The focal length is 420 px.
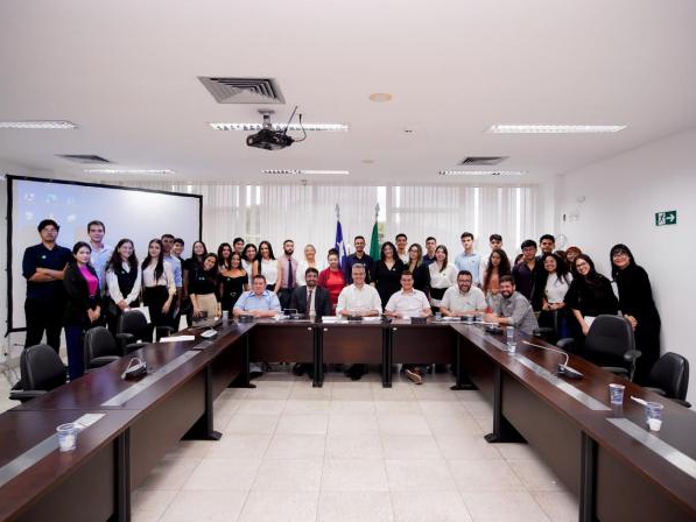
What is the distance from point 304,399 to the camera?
4273 millimetres

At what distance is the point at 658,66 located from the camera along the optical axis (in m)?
2.82

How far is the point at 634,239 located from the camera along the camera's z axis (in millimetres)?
5161

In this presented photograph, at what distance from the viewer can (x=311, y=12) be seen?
2213mm

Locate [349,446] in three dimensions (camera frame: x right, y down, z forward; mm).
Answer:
(10, 1418, 3191)

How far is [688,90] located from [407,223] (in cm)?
504

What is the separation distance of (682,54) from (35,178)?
656cm

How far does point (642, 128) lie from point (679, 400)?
301 centimetres

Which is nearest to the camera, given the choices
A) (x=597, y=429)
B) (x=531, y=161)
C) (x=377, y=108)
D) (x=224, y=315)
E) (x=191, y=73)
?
(x=597, y=429)

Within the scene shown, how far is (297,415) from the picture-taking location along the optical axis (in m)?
3.83

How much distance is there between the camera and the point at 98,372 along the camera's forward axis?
274 centimetres

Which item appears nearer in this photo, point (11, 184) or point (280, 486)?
point (280, 486)

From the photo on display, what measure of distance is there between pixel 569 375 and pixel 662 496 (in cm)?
114

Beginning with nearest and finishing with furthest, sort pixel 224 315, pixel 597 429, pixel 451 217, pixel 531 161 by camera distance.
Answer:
pixel 597 429 → pixel 224 315 → pixel 531 161 → pixel 451 217

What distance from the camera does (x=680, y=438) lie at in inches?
70.3

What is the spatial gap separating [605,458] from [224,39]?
9.96 ft

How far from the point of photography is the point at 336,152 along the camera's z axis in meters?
5.42

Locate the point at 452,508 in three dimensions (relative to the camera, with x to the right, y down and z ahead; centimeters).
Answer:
(61, 144, 243)

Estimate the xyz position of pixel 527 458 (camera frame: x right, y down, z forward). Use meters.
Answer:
(1.31, 1.44, 3.05)

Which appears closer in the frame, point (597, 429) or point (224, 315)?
point (597, 429)

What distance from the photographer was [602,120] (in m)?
4.00

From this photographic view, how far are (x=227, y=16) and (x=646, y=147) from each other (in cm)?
497

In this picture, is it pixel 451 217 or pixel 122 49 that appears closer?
pixel 122 49
